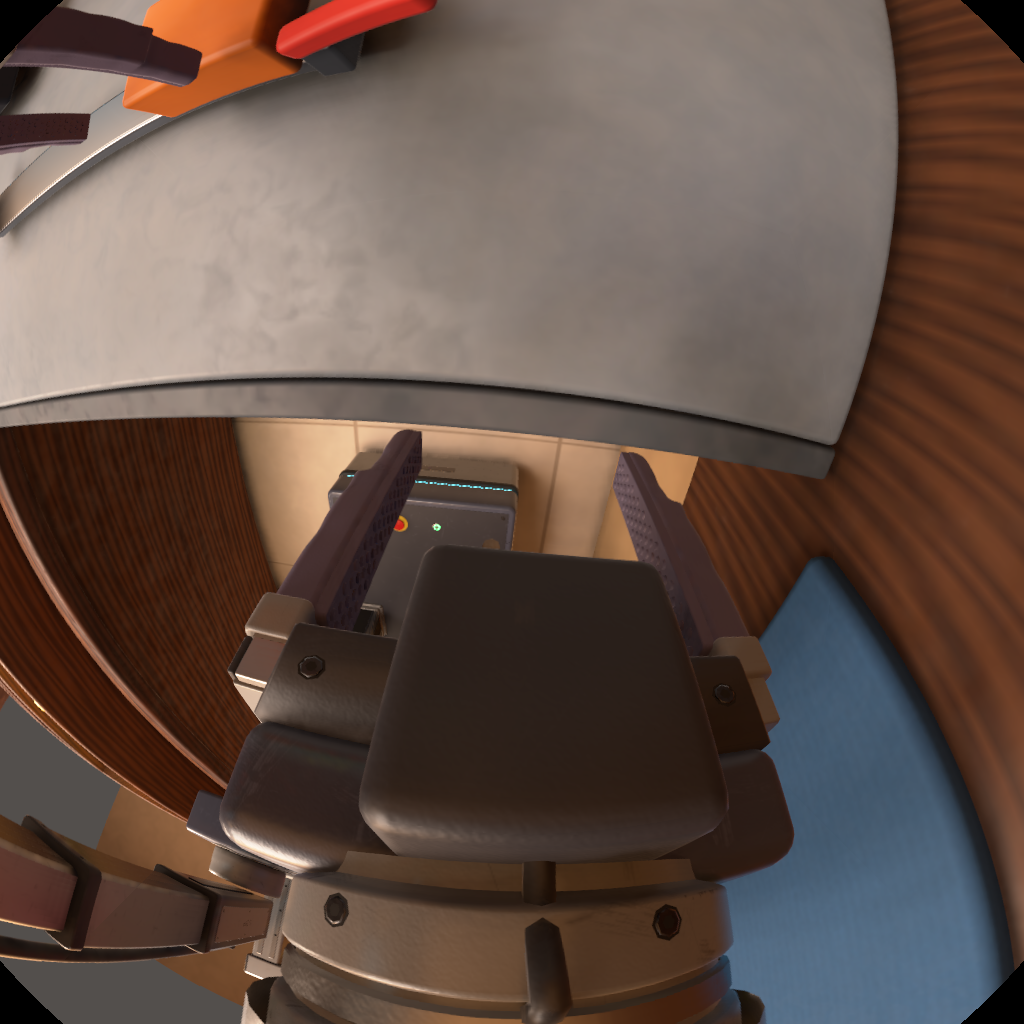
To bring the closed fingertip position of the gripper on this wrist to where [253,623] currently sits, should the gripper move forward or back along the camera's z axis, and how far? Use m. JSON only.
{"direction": "back", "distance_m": 0.099}

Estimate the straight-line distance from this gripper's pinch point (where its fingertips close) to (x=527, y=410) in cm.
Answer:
10.1

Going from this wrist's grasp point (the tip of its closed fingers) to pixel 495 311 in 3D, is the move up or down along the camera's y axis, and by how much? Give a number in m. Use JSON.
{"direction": "up", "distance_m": 0.097}

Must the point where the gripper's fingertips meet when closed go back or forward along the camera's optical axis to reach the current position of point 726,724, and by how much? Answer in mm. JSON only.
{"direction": "back", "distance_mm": 114}

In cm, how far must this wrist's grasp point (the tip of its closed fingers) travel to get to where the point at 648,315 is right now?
13.7

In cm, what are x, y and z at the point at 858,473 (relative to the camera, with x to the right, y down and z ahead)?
(27.8, -3.1, 24.6)

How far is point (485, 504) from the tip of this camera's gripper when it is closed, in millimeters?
808

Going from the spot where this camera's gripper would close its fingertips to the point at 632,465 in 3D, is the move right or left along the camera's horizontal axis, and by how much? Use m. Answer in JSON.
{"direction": "right", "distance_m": 0.043}

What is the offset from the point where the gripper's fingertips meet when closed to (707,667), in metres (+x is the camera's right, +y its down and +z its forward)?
(0.031, 0.049, -0.104)

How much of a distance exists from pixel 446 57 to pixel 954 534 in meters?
0.42

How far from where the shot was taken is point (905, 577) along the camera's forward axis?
0.619 ft

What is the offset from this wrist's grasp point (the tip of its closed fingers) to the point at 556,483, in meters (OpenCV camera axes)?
(0.130, -0.063, 1.057)

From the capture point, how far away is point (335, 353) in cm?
23.8

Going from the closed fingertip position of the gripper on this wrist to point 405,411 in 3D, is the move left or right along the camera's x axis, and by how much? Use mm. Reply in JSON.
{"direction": "left", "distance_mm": 74}

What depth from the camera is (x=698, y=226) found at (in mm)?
186

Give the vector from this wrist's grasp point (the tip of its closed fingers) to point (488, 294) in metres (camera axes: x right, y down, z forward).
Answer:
(-0.017, -0.106, 0.051)

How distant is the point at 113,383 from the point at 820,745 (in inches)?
26.38

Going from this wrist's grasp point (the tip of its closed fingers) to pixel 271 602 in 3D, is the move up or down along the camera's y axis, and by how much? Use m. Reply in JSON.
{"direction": "down", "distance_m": 0.041}

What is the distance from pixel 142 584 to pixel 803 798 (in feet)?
4.22

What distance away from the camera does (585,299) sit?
218mm
